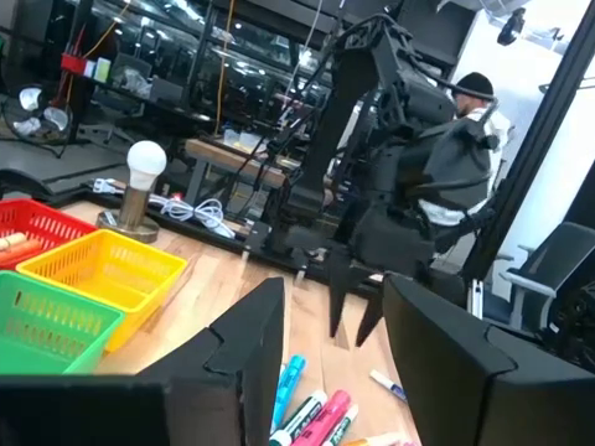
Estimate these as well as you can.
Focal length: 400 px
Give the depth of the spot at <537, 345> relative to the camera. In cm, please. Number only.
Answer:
80.1
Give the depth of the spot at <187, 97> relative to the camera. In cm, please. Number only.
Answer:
388.8
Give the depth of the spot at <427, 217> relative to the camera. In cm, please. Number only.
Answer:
37.1
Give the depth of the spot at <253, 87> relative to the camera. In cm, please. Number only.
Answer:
395.2
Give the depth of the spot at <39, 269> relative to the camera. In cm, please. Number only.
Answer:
38.3
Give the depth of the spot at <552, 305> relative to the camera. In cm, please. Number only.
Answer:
187.3
